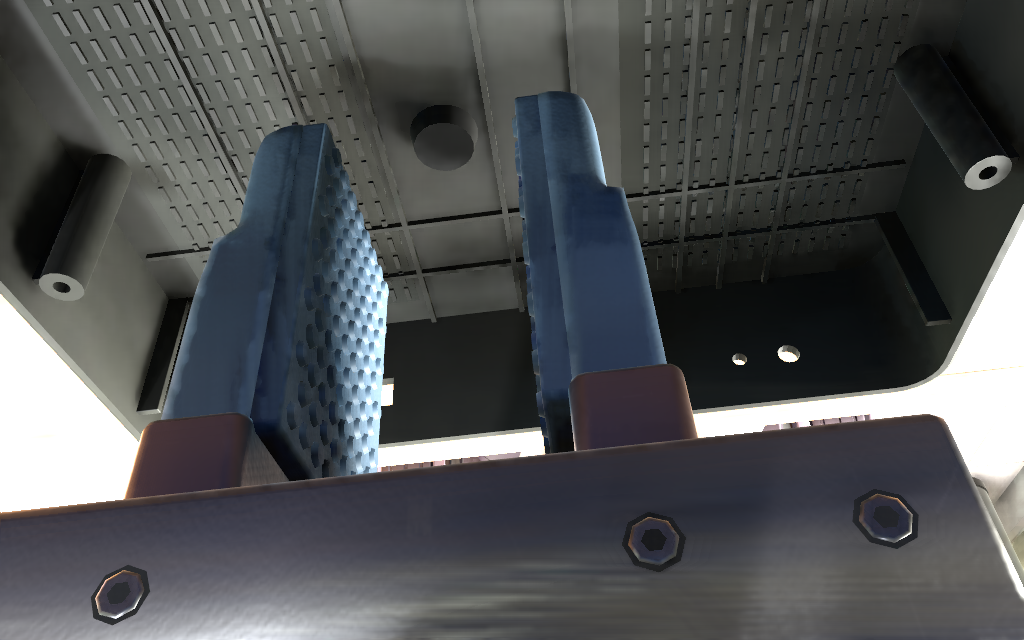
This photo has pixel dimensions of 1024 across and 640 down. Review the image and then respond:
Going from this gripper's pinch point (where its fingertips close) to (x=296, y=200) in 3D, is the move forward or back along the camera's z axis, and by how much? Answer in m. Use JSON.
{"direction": "back", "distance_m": 0.025}

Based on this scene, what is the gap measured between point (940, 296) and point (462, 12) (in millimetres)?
100

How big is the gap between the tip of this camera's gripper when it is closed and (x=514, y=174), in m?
0.026

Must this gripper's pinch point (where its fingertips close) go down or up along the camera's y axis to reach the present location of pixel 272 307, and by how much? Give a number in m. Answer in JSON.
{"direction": "down", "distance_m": 0.017}

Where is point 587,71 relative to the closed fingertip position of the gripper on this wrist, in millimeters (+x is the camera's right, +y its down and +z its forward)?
(24, -23, 5)

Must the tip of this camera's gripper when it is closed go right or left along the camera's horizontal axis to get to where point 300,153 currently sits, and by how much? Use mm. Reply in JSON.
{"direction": "left", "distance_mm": 18}

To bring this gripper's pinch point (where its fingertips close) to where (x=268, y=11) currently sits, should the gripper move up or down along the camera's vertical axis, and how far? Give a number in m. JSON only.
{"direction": "up", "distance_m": 0.029}

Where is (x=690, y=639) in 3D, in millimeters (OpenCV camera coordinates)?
(13, 23, 58)

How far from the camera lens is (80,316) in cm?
14.0

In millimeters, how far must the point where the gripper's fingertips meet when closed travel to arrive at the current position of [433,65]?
24

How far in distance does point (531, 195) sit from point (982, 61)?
80 millimetres

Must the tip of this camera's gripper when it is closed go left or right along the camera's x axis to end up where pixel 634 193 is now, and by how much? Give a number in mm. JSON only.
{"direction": "right", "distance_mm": 35}

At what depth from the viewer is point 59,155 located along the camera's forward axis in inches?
5.48

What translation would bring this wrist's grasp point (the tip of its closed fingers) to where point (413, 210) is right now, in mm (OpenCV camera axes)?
(-8, -3, 27)

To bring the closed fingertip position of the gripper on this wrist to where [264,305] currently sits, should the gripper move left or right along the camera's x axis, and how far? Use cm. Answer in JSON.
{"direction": "left", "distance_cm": 1.8}

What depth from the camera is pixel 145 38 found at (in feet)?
0.413

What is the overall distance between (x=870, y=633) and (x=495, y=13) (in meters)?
0.103

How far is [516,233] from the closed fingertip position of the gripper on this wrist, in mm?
36

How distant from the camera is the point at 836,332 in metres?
0.167

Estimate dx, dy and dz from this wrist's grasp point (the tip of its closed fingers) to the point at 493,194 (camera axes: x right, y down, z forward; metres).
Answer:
(0.007, -0.006, 0.025)
